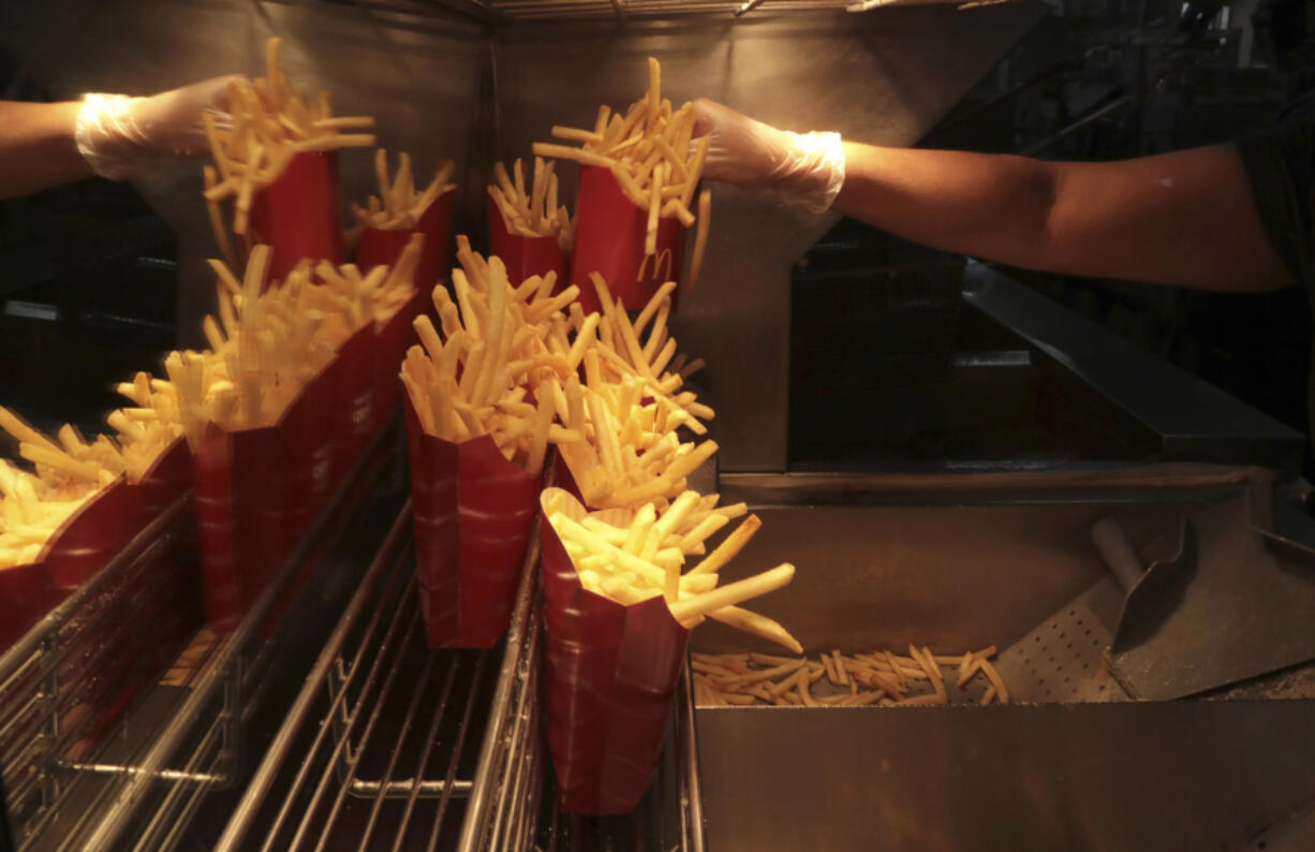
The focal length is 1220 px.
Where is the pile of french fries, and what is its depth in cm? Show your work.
Location: (843, 677)
Edges: (696, 680), (999, 677)
Size in the image = sqrt((999 - 696)^2 + (680 - 677)^2) = 303 px
Physical size: about 22.5 cm
Distance = focal length * physical size / size in the image = 1220 * 22.5 / 303 = 90.6 cm
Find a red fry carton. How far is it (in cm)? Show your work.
Location: (605, 684)
Edges: (576, 502), (618, 812)
Size in the image = sqrt((618 - 576)^2 + (812 - 502)^2) = 313 px
Physical size: about 13.9 cm
Distance = focal length * physical size / size in the image = 1220 * 13.9 / 313 = 54.2 cm
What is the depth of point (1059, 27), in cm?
86.9
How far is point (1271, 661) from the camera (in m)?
0.828
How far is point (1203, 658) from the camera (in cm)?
86.6
